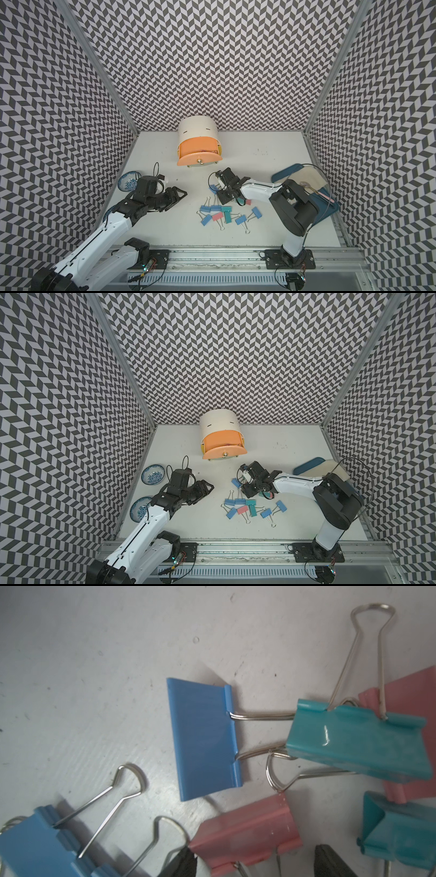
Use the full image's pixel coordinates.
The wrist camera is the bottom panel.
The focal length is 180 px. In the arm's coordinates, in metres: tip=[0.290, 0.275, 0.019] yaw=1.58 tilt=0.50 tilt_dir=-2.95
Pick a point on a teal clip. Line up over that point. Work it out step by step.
Teal clip: at (419, 840)
Where the gripper would land: (249, 852)
Offset right in the image ≈ 0.074 m
Offset up in the image ≈ 0.013 m
Image right, in the arm's axes = (cos(yaw), sin(yaw)) = (cos(1.58), sin(1.58)) = (-0.009, 1.000)
Image up, in the arm's axes = (-sin(yaw), cos(yaw)) = (-1.000, -0.009)
Move = offset right × image right + offset up × image up = 0.074 × (-0.009, 1.000) + 0.013 × (-1.000, -0.009) = (-0.014, 0.074) m
Goal = tip + move = (0.290, 0.275) + (-0.014, 0.074) = (0.276, 0.349) m
Length of the move = √((-0.014)² + 0.074²) = 0.075 m
Lined up to begin with (within 0.02 m)? 0.075 ≥ 0.02, so no
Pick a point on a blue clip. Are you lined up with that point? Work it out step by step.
Blue clip: at (203, 736)
Where the gripper would land: (249, 852)
Offset right in the image ≈ -0.021 m
Offset up in the image ≈ 0.055 m
Image right, in the arm's axes = (cos(yaw), sin(yaw)) = (cos(1.58), sin(1.58)) = (-0.009, 1.000)
Image up, in the arm's axes = (-sin(yaw), cos(yaw)) = (-1.000, -0.009)
Move = offset right × image right + offset up × image up = -0.021 × (-0.009, 1.000) + 0.055 × (-1.000, -0.009) = (-0.055, -0.021) m
Goal = tip + move = (0.290, 0.275) + (-0.055, -0.021) = (0.235, 0.254) m
Length of the move = √((-0.055)² + (-0.021)²) = 0.059 m
Lined up (within 0.02 m)? 0.059 ≥ 0.02, so no
